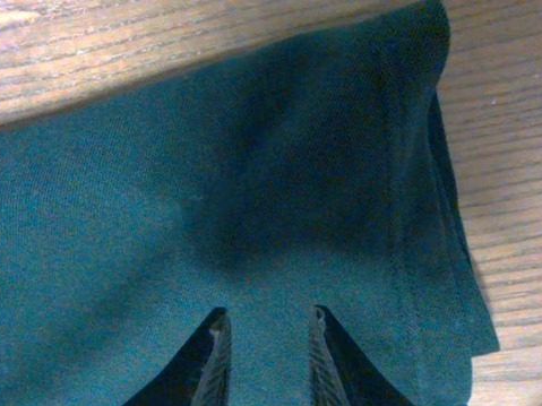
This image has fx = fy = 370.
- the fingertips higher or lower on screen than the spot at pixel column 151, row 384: Higher
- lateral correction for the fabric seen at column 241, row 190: Left: 10 mm
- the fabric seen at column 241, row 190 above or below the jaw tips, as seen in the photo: Above
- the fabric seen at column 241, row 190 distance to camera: 134 mm
